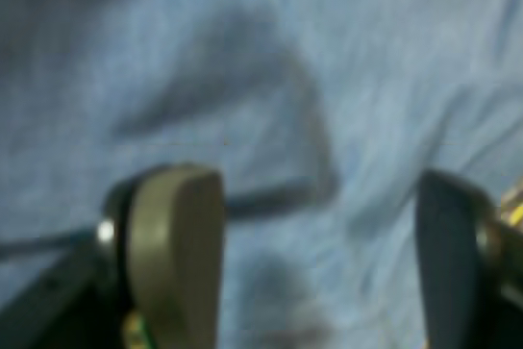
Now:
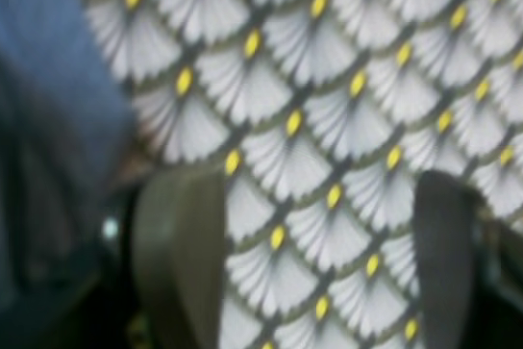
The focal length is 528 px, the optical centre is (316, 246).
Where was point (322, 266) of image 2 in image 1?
out of view
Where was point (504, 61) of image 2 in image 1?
out of view
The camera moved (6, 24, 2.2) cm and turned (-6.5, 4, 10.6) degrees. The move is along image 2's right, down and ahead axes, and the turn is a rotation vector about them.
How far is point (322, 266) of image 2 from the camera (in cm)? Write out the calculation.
Match in image 1: out of view, so can't triangulate
Estimated depth ≈ 19.0 cm
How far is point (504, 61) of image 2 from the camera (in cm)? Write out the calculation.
Match in image 1: out of view, so can't triangulate
Estimated depth ≈ 21.4 cm
